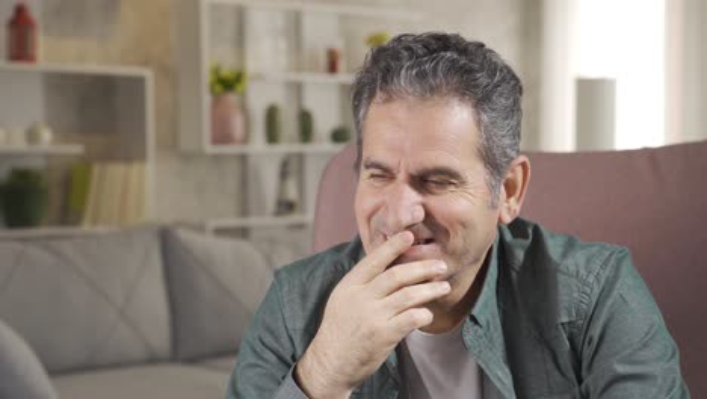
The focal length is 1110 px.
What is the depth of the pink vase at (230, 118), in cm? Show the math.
Endpoints: (228, 92), (228, 144)
True span: about 23.9 cm
Span in the image = 144 - 92 = 52 px
Depth = focal length * true span / span in the image = 1110 * 23.9 / 52 = 510.2 cm
